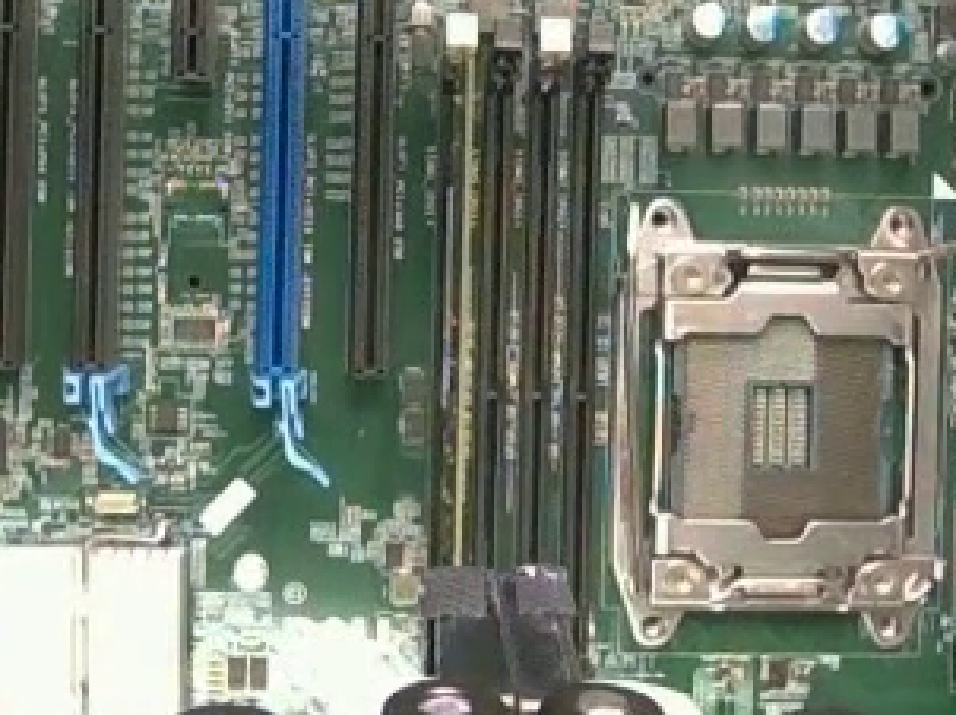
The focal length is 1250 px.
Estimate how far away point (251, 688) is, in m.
0.283
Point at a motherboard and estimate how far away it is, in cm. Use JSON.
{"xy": [470, 162], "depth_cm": 28.3}
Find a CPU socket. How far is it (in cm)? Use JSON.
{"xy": [780, 374], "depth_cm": 28.7}
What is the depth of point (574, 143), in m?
0.286
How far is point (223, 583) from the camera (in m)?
0.284
